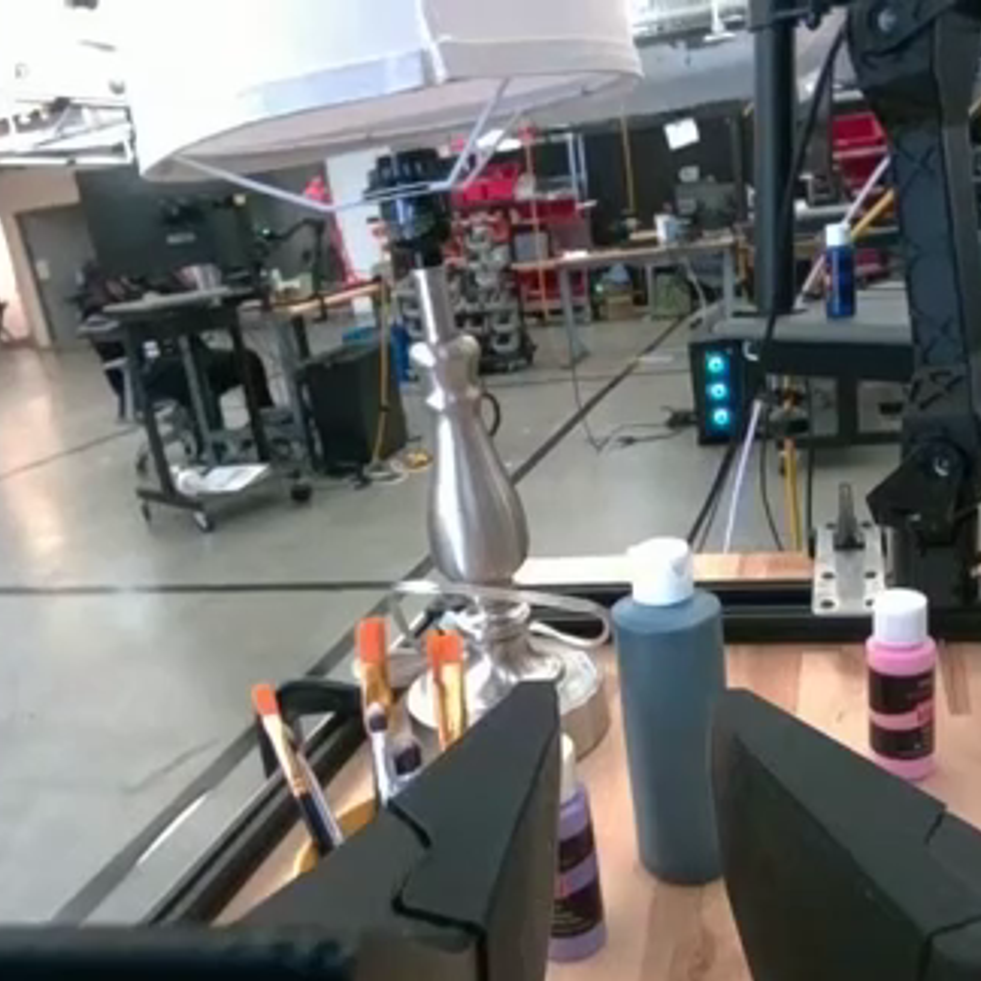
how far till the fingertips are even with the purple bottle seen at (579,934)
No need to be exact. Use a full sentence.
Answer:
Projected onto the approach axis, the distance from the fingertips to the purple bottle seen at (579,934) comes to 0.25 metres.
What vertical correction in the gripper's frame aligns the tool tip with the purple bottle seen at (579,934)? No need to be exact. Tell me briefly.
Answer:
The gripper should go 0.25 metres down.
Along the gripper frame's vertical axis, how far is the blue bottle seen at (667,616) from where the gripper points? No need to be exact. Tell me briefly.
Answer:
Move 0.12 metres down.
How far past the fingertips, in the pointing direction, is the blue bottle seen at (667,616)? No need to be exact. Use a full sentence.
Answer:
Projected onto the approach axis, the distance from the fingertips to the blue bottle seen at (667,616) comes to 0.29 metres.
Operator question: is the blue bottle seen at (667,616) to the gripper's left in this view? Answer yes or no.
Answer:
no
